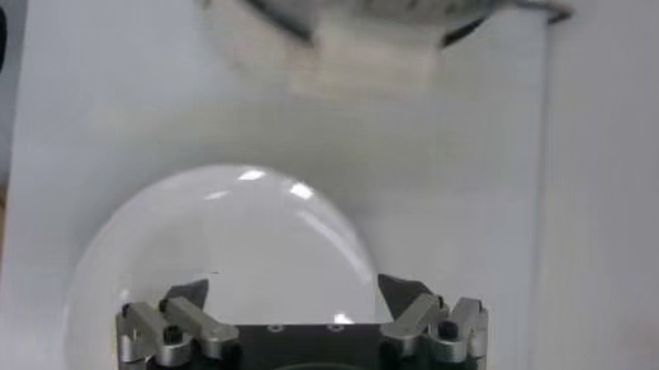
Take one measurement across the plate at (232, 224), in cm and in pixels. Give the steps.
Actual size ~ 29.2 cm
Edges: (65, 328), (346, 222)
Apparent size = sqrt((346 - 65)**2 + (328 - 222)**2) = 300 px
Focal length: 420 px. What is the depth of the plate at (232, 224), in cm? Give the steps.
Distance = focal length * actual size / apparent size = 420 * 29.2 / 300 = 40.9 cm
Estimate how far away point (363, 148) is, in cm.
47.1
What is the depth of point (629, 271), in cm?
52.7
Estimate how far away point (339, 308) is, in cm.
45.0
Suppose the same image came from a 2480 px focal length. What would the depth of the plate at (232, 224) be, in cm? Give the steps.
Distance = focal length * actual size / apparent size = 2480 * 29.2 / 300 = 241.4 cm
